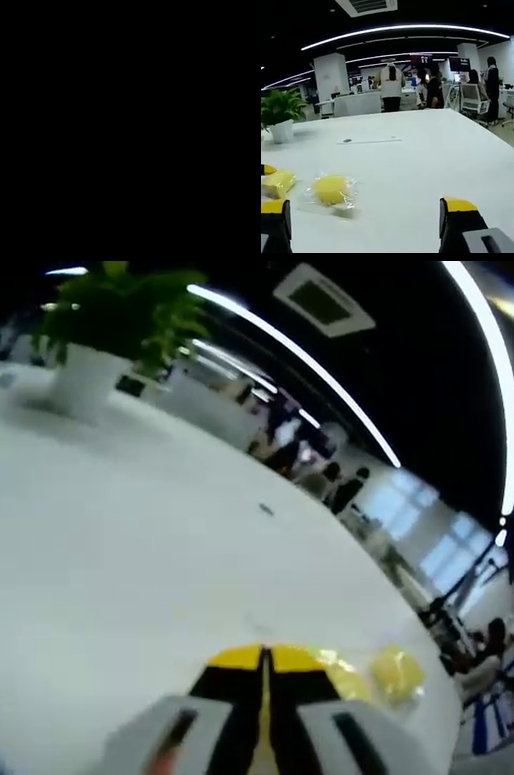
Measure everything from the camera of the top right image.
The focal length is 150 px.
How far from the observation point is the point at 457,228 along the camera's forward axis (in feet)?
0.212

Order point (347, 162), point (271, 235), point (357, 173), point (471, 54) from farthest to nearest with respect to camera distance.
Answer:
point (471, 54), point (347, 162), point (357, 173), point (271, 235)

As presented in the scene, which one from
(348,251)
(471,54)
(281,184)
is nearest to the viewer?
(348,251)

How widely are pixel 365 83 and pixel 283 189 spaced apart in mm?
5178

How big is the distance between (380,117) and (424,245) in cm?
89.8

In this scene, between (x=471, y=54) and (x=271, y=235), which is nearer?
(x=271, y=235)

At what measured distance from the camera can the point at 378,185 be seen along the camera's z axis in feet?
1.169

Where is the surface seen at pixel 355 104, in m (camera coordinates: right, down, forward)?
(-0.282, -0.197, 1.338)

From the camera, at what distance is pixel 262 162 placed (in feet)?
1.636

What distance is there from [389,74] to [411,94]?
0.708 meters

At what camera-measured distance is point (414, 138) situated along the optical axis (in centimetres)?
63.0

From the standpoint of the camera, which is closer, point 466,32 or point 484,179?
point 484,179

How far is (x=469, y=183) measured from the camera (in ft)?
1.034

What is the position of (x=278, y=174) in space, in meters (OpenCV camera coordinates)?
(-0.305, 0.137, 0.334)

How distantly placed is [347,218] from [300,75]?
5.842 m

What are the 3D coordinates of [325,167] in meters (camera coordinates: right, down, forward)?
(-0.201, 0.135, 0.456)

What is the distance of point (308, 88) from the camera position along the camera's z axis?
16.283 feet

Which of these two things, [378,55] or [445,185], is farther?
[378,55]

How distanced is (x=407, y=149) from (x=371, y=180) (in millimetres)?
201

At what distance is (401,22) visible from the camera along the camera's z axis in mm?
3287

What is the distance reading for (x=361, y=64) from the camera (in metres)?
5.288

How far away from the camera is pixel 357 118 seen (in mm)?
1107

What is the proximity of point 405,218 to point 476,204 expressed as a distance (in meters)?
0.154
